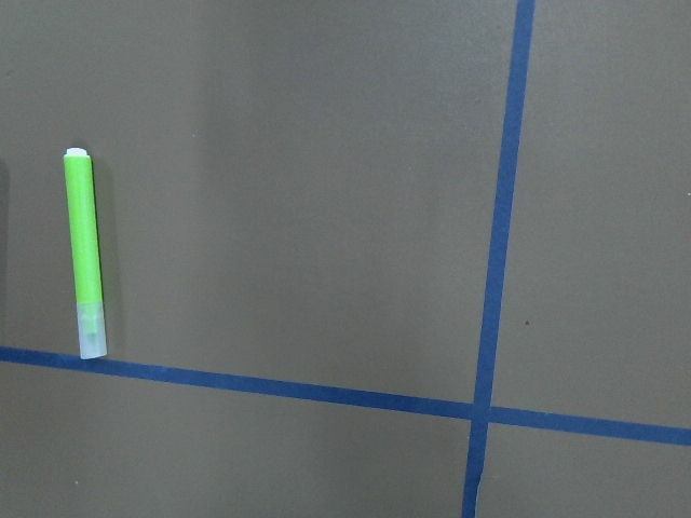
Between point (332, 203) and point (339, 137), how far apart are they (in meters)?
0.04

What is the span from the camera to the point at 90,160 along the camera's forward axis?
32.0cm

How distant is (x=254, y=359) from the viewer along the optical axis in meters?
0.32

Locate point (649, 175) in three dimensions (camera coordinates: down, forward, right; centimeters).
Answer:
(-4.7, 28.4, 17.4)

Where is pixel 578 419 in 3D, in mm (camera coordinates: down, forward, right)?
(96, 294, 137)

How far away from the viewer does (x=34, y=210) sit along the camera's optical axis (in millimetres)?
329

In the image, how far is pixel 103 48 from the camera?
32.0 cm

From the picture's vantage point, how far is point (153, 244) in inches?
12.63

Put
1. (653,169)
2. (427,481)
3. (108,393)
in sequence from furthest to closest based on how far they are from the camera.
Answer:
(108,393)
(427,481)
(653,169)

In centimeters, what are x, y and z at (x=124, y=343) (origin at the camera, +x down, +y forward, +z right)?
(5.7, 32.6, -14.5)

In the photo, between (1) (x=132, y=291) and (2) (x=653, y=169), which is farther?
(1) (x=132, y=291)

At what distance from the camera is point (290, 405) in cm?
31.5

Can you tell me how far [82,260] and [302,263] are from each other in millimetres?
139

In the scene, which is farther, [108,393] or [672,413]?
[108,393]

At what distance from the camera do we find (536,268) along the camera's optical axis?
29.3 cm

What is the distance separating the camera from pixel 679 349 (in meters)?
0.29

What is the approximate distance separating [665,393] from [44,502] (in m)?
0.40

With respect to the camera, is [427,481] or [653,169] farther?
[427,481]

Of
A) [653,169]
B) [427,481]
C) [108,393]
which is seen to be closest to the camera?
[653,169]

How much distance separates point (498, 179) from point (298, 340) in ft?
0.51

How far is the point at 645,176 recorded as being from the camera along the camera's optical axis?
0.932 ft

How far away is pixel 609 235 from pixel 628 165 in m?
0.04

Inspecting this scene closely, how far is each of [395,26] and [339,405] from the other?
0.23 metres
